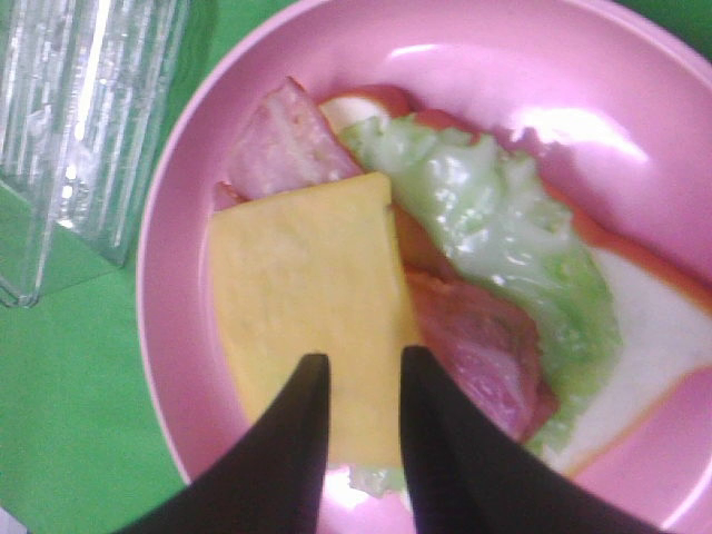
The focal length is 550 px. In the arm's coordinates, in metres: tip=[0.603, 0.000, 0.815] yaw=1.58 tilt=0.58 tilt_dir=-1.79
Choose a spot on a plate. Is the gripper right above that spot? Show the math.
Plate: pixel (580, 83)
Going straight down, the gripper lands at: (420, 341)
Gap right in the picture ≈ 0.028 m
Gap up in the picture ≈ 0.067 m
Picture right, in the arm's axes = (cos(yaw), sin(yaw)) = (cos(1.58), sin(1.58)) = (-0.009, 1.000)
Picture up, in the arm's axes = (-sin(yaw), cos(yaw)) = (-1.000, -0.009)
Move = gap right · picture right + gap up · picture up = 0.028 · (-0.009, 1.000) + 0.067 · (-1.000, -0.009) = (-0.067, 0.027) m
Goal = tip + move = (0.603, 0.000) + (-0.067, 0.027) = (0.536, 0.027) m
Distance to move = √((-0.067)² + 0.027²) = 0.072 m
Lined up (within 0.02 m)? 0.072 ≥ 0.02, so no
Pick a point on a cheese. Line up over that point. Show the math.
Cheese: pixel (307, 269)
Going straight down, the gripper lands at: (420, 341)
Gap right in the picture ≈ -0.034 m
Gap up in the picture ≈ 0.015 m
Picture right, in the arm's axes = (cos(yaw), sin(yaw)) = (cos(1.58), sin(1.58)) = (-0.009, 1.000)
Picture up, in the arm's axes = (-sin(yaw), cos(yaw)) = (-1.000, -0.009)
Move = gap right · picture right + gap up · picture up = -0.034 · (-0.009, 1.000) + 0.015 · (-1.000, -0.009) = (-0.015, -0.034) m
Goal = tip + move = (0.603, 0.000) + (-0.015, -0.034) = (0.588, -0.034) m
Distance to move = √((-0.015)² + (-0.034)²) = 0.037 m
Lined up before the move (within 0.02 m)? 0.037 ≥ 0.02, so no
